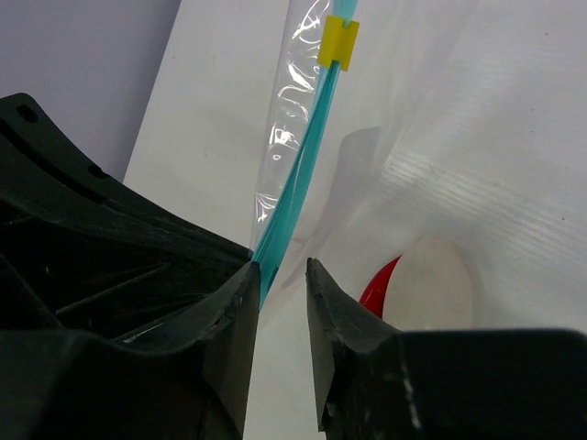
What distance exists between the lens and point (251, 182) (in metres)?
0.408

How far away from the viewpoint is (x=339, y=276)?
0.318m

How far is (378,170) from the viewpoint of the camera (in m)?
0.305

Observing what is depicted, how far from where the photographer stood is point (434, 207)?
0.885 feet

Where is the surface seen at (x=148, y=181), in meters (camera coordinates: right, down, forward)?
(-0.232, -0.064, 0.570)

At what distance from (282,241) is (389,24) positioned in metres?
0.260

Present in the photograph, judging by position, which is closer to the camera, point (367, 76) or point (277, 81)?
point (367, 76)

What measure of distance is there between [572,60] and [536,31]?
32mm

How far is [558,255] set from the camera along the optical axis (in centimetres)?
21.6

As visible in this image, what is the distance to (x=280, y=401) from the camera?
0.347 m

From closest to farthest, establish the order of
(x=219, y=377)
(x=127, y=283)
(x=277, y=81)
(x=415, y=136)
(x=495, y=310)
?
(x=219, y=377) < (x=127, y=283) < (x=495, y=310) < (x=415, y=136) < (x=277, y=81)

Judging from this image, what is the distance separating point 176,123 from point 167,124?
0.027 m

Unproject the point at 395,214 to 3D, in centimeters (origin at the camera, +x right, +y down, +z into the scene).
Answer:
(8.0, -0.7, 28.9)

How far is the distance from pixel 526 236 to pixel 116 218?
23.4 centimetres

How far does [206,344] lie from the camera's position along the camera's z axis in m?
0.068

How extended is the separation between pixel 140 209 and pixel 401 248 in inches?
7.96

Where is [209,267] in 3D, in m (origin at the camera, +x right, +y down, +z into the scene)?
(-0.035, 0.018, 0.148)

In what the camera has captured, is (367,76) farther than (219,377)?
Yes

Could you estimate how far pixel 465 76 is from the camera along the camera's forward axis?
0.265 m

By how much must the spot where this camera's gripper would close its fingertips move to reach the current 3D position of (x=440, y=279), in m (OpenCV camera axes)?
(0.095, 0.016, 0.075)

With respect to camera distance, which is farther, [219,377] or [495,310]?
[495,310]

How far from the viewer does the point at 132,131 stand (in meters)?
0.634

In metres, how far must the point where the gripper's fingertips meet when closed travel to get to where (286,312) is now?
0.216

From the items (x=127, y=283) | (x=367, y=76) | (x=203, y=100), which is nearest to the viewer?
(x=127, y=283)

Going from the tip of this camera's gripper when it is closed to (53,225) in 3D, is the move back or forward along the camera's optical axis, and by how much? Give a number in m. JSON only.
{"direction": "back", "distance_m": 0.022}

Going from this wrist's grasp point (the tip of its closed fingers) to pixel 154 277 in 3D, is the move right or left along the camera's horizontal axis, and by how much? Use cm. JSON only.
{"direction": "left", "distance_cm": 5.2}

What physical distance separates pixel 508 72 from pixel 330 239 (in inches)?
7.25
